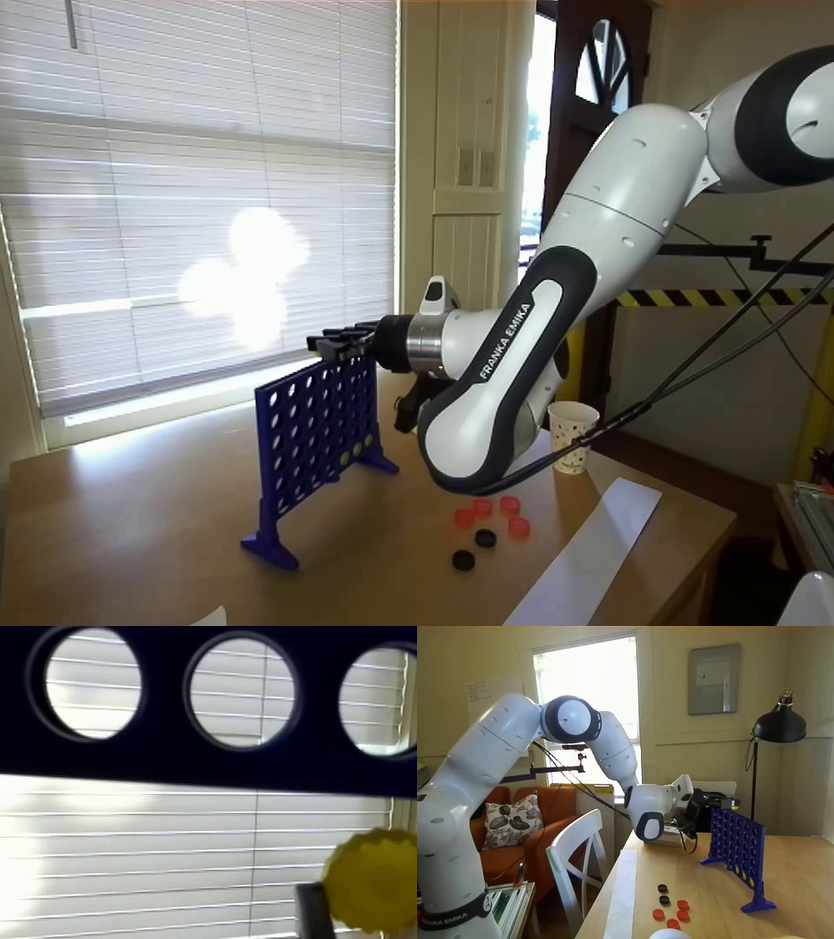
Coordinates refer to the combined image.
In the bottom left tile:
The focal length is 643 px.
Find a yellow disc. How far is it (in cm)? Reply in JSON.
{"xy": [384, 880], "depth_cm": 16.8}
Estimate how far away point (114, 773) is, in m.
0.150
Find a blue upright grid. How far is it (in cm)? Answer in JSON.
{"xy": [247, 773], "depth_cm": 15.1}
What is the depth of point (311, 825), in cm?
74.4
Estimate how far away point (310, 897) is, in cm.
15.3
